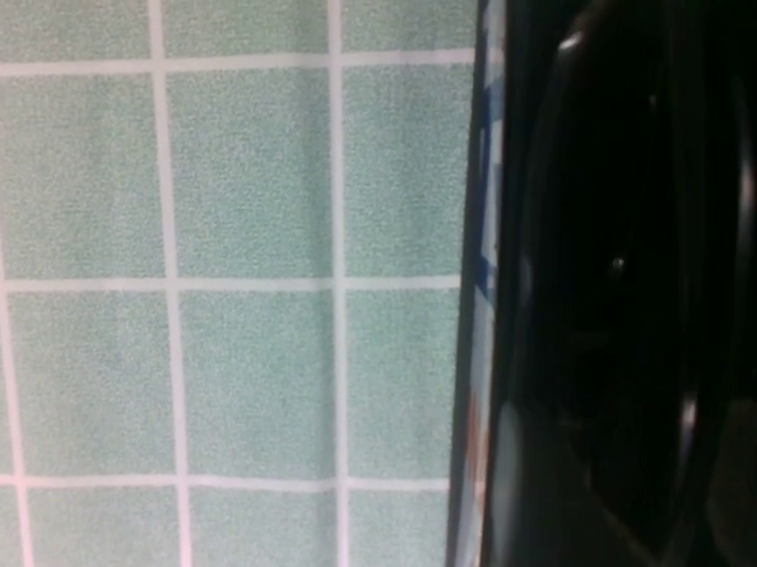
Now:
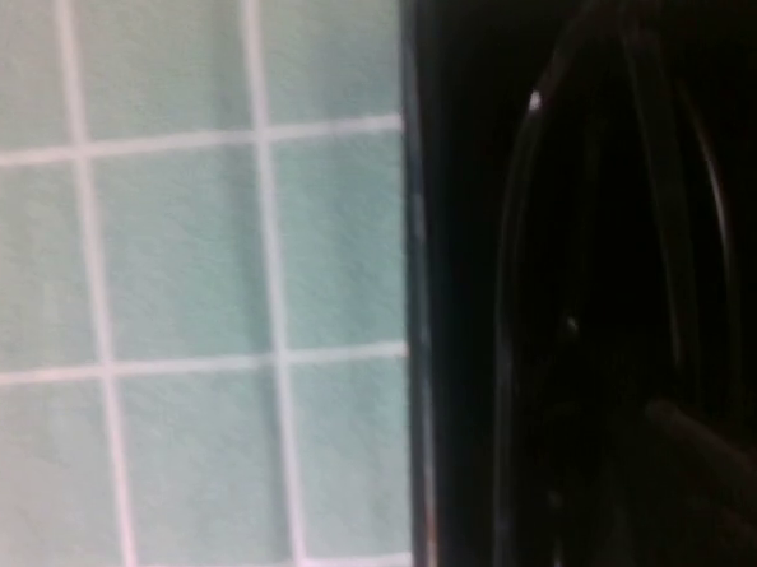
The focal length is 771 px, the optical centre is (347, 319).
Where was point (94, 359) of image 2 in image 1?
[160, 273]
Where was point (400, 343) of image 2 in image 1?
[454, 276]
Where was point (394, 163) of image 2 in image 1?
[465, 97]
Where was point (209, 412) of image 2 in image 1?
[266, 330]
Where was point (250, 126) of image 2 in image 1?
[325, 51]
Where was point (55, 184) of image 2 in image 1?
[131, 97]
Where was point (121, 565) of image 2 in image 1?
[173, 471]
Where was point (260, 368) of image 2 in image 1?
[319, 292]
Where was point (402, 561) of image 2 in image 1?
[438, 485]
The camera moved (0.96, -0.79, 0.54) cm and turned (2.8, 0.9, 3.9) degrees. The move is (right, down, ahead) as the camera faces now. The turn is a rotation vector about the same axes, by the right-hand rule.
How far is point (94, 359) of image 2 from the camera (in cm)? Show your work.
In image 1: (160, 273)
Lens distortion: small
With the camera's turn undone = (160, 273) rotated by (-2.8, -0.9, -3.9) degrees = (146, 324)
Disparity in x = 146 - 94 = 52 px
Pixels from centre = 146 - 347 = -201 px
Depth = (focal length * move right - pixels from centre * move ahead) / disparity = (771 * 0.96 - (-201) * 0.54) / 52 = (740.16 - (-108.54)) / 52 = 848.7 / 52 = 16.3 cm
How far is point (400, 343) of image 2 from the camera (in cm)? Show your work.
In image 1: (454, 276)
Lens distortion: small
With the camera's turn undone = (454, 276) rotated by (-2.8, -0.9, -3.9) degrees = (440, 307)
Disparity in x = 440 - 400 = 40 px
Pixels from centre = 440 - 347 = 93 px
Depth = (focal length * move right - pixels from centre * move ahead) / disparity = (771 * 0.96 - 93 * 0.54) / 40 = (740.16 - 50.22) / 40 = 689.94 / 40 = 17.2 cm
